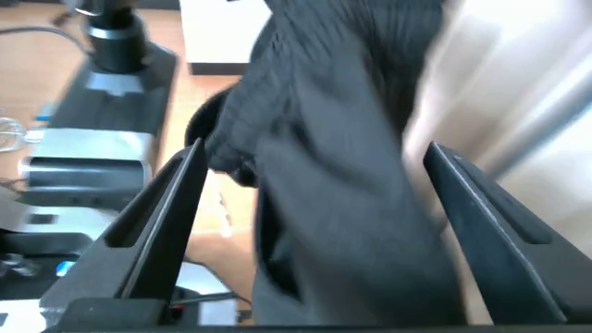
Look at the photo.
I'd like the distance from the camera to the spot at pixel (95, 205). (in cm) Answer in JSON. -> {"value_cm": 37.3}
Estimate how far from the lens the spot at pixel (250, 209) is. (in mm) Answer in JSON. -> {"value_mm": 1402}
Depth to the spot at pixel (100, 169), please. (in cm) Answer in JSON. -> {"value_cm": 38.9}
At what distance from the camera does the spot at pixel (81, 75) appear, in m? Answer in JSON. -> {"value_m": 0.469}
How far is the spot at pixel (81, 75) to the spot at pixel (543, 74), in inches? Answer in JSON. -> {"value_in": 35.0}
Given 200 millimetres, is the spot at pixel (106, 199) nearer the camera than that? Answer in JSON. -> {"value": false}
